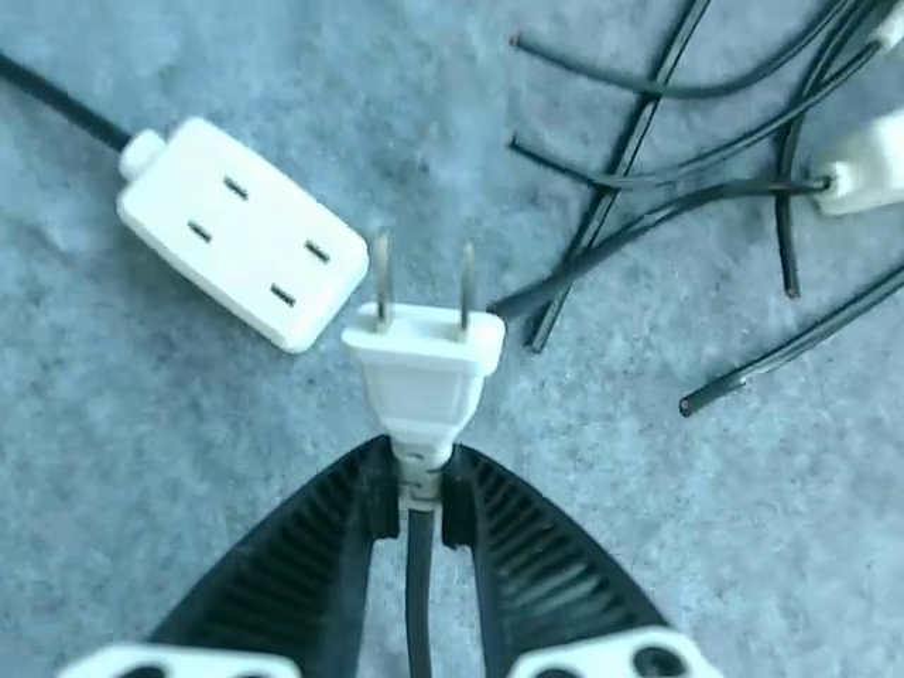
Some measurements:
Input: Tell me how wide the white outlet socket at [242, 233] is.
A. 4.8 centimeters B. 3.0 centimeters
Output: B.
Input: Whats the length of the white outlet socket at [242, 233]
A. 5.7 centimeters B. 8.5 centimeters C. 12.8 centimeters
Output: A.
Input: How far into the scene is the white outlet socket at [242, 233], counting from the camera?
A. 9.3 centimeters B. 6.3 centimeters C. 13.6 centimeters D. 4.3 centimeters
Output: C.
